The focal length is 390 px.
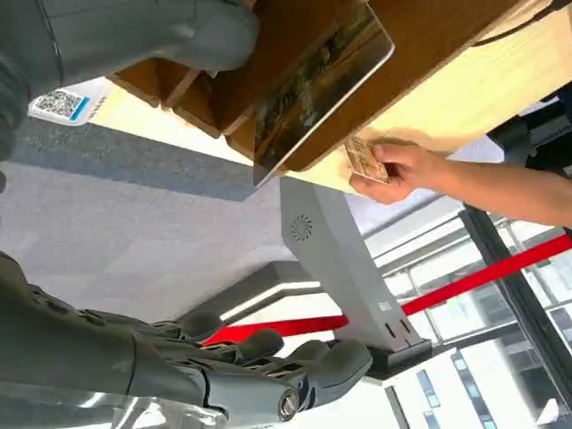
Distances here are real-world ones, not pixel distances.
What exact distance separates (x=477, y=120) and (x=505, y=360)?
3331 mm

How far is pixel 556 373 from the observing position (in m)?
2.604

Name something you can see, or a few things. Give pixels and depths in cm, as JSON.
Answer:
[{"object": "card", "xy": [320, 84], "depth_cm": 11.2}]

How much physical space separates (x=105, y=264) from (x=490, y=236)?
9.260ft

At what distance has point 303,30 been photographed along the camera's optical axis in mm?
131

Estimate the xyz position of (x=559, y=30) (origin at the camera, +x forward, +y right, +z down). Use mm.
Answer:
(383, 260, -175)

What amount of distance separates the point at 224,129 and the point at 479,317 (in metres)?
3.699

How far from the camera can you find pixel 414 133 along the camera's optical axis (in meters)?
0.478

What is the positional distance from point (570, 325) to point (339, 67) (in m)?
4.024

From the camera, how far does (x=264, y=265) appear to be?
11.202 ft

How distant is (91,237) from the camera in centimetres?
198.8

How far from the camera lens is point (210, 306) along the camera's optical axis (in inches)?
149.00

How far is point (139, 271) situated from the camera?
2.601 meters

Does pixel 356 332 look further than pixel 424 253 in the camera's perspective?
No

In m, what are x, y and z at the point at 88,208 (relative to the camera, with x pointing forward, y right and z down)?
(1.757, -0.927, -0.027)

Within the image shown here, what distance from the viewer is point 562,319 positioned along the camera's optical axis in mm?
3313

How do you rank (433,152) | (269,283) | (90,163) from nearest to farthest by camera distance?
(433,152) → (90,163) → (269,283)

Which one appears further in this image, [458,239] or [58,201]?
[458,239]
